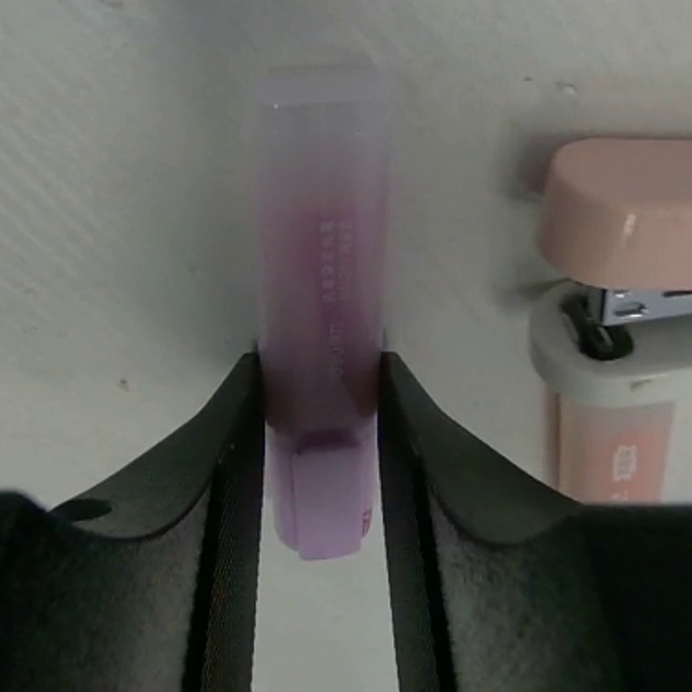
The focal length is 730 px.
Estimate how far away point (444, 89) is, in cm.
11.5
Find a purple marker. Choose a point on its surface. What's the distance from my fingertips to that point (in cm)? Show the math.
Where the fingertips would meet: pixel (322, 348), depth ≈ 14.9 cm
Purple marker: pixel (319, 253), depth ≈ 12.1 cm
Forward = object depth - fingertip depth = 12.1 - 14.9 = -2.8 cm
Right of the fingertips ≈ 0.0 cm
Down from the fingertips ≈ -1.9 cm
Total distance = sqrt(forward^2 + right^2 + down^2) = sqrt((-2.8)^2 + 0.0^2 + (-1.9)^2) = 3.4 cm
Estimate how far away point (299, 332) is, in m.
0.130
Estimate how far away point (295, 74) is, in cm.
11.2
